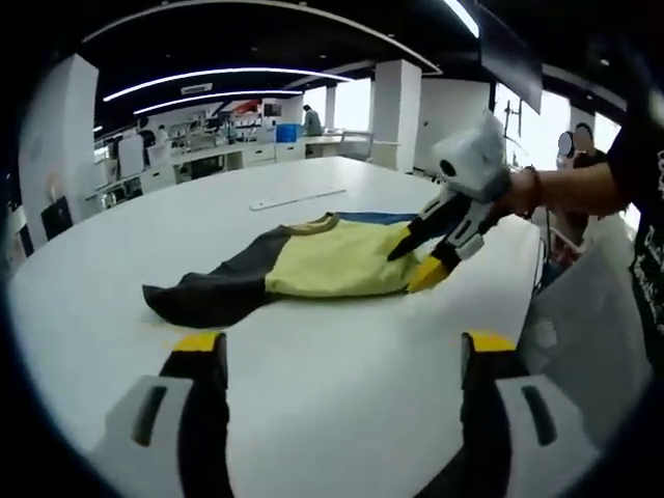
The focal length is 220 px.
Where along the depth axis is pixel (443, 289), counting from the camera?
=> 0.28 metres.
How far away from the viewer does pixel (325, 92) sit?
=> 5.52 metres.
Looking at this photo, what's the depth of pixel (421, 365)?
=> 0.18 metres.
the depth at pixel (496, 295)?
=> 0.27 metres.
